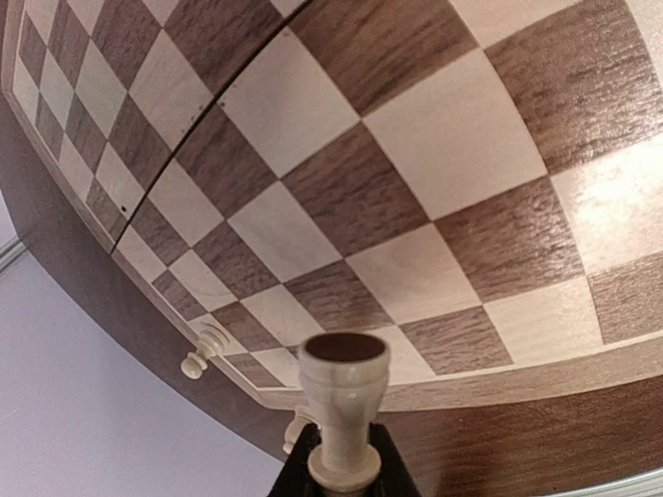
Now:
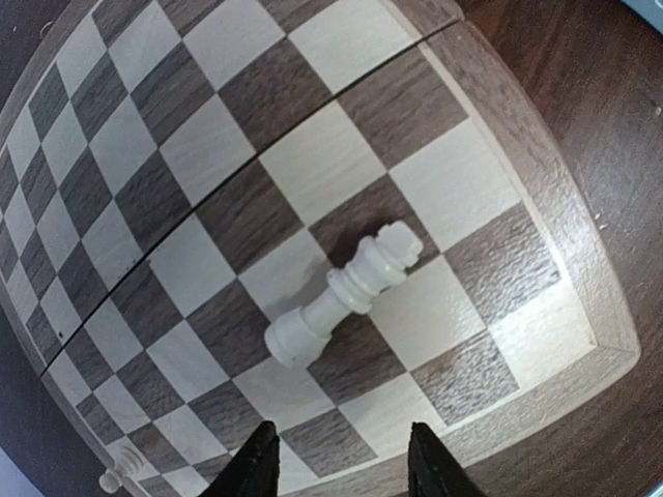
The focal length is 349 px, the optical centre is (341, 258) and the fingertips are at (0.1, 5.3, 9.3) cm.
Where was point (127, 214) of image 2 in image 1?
[185, 45]
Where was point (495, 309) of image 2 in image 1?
out of view
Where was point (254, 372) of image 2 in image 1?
[377, 251]
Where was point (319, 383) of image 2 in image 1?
[467, 274]
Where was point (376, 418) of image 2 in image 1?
[526, 323]
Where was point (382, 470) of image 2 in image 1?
[513, 377]
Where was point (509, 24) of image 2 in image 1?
out of view
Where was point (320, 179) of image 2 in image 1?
out of view
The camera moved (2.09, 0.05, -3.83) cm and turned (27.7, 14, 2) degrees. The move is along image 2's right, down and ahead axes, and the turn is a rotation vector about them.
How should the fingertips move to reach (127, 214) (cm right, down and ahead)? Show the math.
Same point in image 1: (185, 45)
Lens distortion: too large to triangulate
Depth ~ 12.0 cm
Right of the camera ~ -8.5 cm
Down from the camera ~ -1.7 cm
From the fingertips = (right, down, depth) - fingertips = (-8.5, -1.7, 12.0) - (0.1, 5.3, 9.3) = (-8.6, -7.0, 2.7) cm
Would closing now pinch that exact spot? no
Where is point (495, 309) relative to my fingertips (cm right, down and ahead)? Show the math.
Same point in image 1: out of view, so can't triangulate
Depth ~ 10.5 cm
Right of the camera ~ 5.0 cm
Down from the camera ~ 1.6 cm
From the fingertips = (right, down, depth) - fingertips = (5.0, 1.6, 10.5) - (0.1, 5.3, 9.3) = (4.9, -3.7, 1.2) cm
Would closing now pinch that exact spot? no
